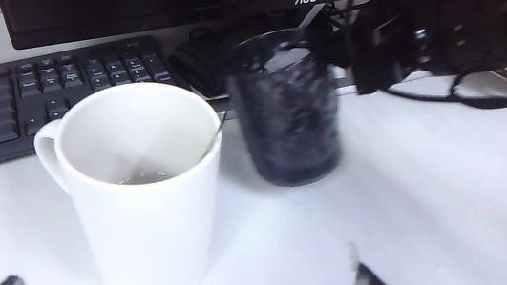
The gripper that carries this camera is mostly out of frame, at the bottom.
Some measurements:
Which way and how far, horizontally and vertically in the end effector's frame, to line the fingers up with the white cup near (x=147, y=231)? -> 1.3 inches to the left, then 3.1 inches down.
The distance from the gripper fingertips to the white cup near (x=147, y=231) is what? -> About 5.0 inches.
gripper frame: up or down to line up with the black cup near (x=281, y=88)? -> Down.
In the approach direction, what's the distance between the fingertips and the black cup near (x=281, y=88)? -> About 7.5 inches.
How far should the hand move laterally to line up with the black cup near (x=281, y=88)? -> 1.6 inches to the right.
